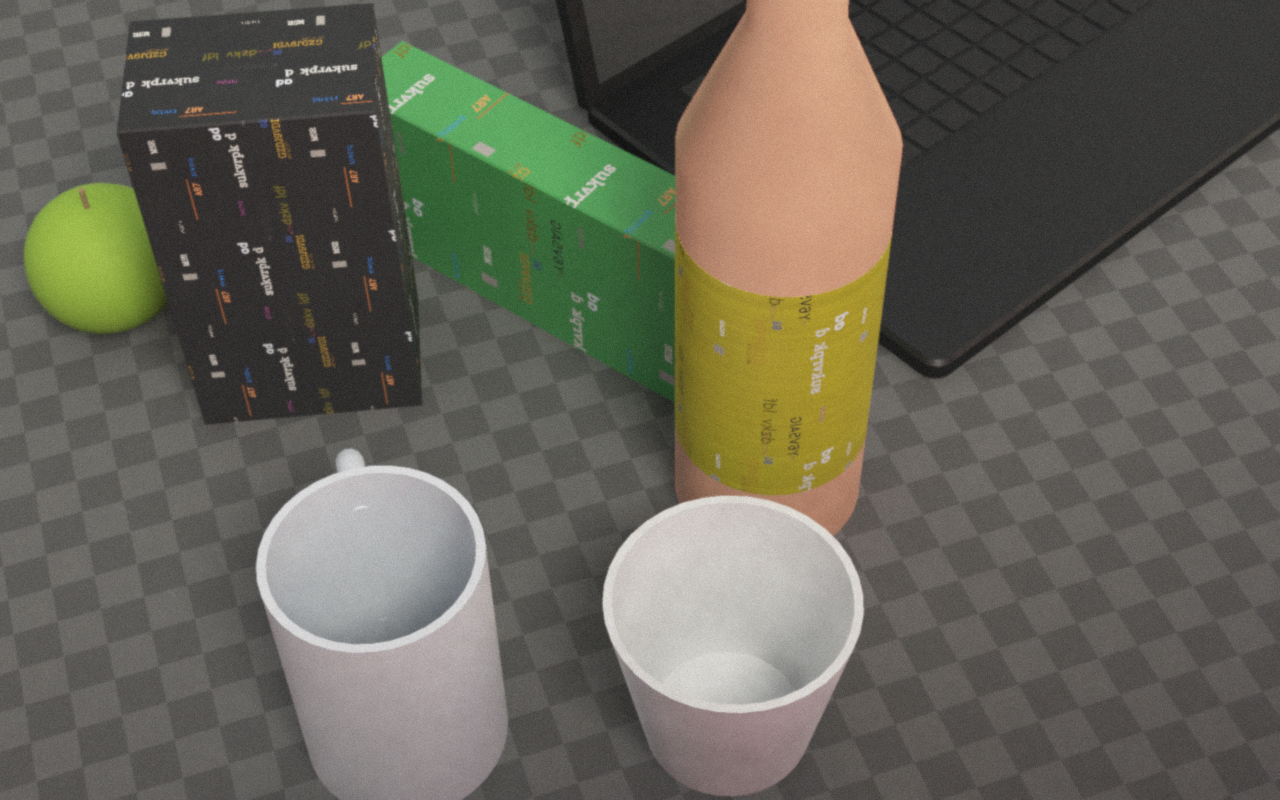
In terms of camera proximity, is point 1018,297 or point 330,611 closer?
point 330,611

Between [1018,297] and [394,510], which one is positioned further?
[1018,297]

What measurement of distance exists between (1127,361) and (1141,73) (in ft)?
0.597

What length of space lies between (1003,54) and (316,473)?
1.322 ft

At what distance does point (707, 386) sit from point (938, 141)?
0.857 feet

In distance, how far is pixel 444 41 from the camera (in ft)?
3.106

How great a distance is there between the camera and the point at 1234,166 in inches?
34.58

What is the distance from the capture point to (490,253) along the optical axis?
0.801 m

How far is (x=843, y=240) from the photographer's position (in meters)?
0.605

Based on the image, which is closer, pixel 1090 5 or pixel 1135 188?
pixel 1135 188

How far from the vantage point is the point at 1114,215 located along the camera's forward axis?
0.841m

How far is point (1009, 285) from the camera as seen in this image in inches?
32.00

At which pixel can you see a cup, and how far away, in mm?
(731, 636), 695 mm

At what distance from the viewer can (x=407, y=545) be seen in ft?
2.153

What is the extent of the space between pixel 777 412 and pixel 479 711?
15.0cm

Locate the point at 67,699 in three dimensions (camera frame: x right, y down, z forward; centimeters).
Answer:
(-21.7, 11.3, 69.6)

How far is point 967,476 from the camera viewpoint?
75.9cm

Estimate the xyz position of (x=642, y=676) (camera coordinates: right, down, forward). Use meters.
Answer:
(0.001, 0.091, 0.605)
